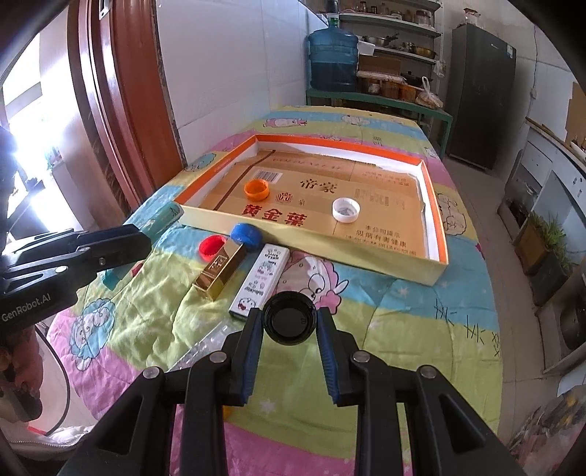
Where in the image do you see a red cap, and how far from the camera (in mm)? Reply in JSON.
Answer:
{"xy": [211, 246], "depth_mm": 225}

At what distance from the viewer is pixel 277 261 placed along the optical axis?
0.20 m

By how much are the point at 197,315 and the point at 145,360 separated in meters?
0.07

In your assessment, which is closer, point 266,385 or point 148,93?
point 266,385

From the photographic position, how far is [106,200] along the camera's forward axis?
44.8 centimetres

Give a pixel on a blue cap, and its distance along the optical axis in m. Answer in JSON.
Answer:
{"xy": [246, 233], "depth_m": 0.206}

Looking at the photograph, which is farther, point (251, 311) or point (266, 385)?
point (266, 385)

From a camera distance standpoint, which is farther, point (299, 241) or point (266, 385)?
point (299, 241)

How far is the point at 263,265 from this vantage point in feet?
0.65

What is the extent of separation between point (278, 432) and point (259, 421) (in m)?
0.01

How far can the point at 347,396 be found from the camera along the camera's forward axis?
2.54 inches

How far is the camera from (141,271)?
0.697 feet

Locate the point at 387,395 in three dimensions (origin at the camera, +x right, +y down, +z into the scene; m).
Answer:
(0.031, 0.045, 0.057)

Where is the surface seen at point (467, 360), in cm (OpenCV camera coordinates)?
(15.1, 9.0, 13.1)

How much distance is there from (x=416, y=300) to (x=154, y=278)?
0.851ft

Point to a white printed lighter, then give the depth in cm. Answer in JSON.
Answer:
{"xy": [262, 280], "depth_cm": 18.8}

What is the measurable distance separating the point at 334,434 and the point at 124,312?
218 mm

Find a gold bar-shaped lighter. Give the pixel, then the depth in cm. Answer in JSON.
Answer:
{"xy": [219, 269], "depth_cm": 19.1}

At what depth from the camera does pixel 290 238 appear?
206 millimetres

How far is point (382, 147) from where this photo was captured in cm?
40.1

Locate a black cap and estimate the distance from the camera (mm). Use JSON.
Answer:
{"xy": [290, 322], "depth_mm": 120}

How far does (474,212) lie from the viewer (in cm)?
109.3
